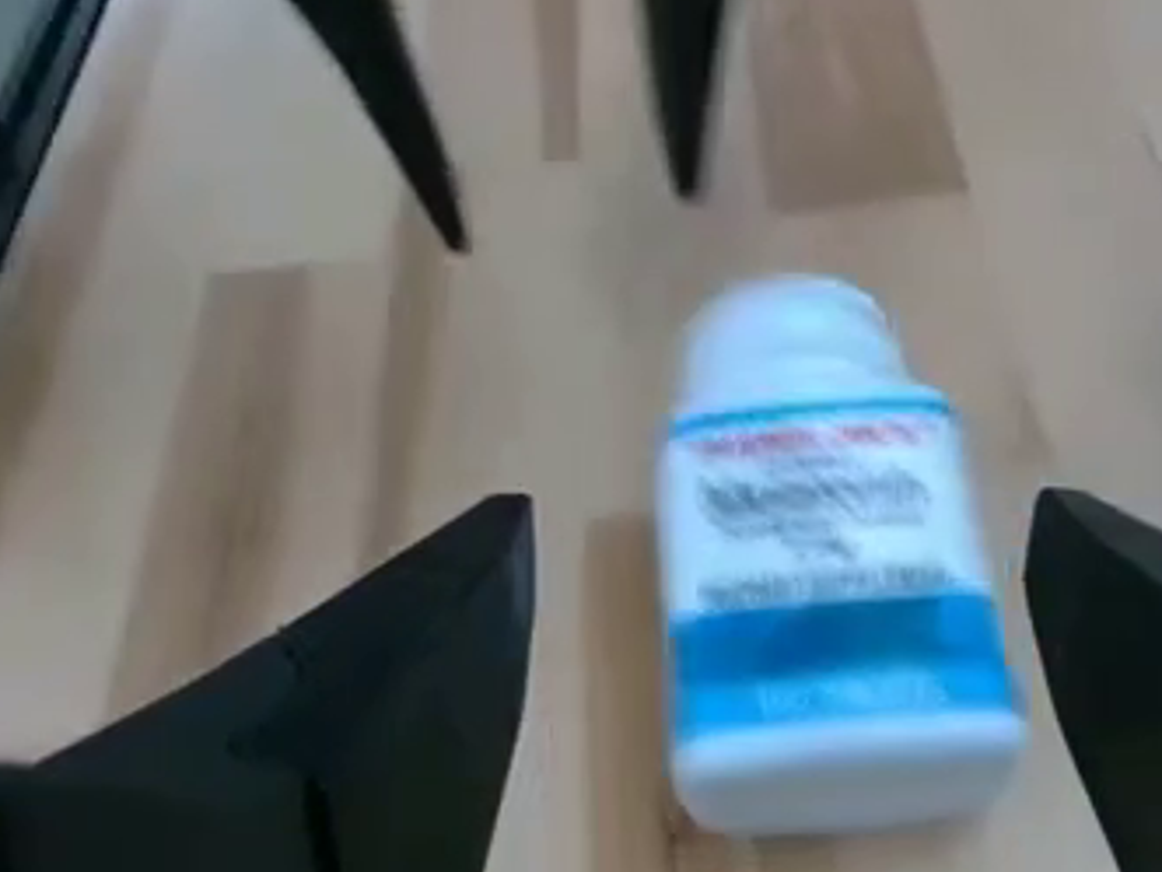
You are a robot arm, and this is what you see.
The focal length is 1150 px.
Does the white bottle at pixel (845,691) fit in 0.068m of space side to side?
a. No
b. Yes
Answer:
b.
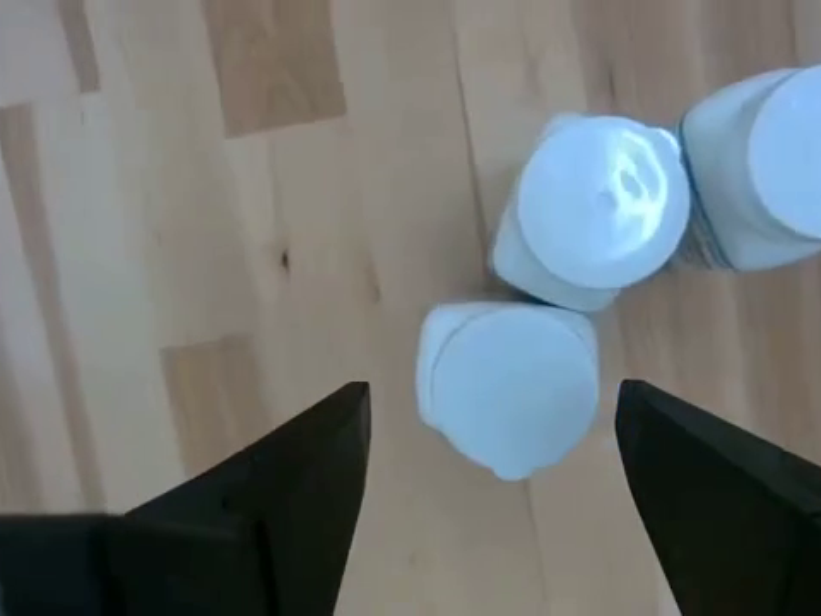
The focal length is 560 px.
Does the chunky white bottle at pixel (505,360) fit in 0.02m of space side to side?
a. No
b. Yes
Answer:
a.
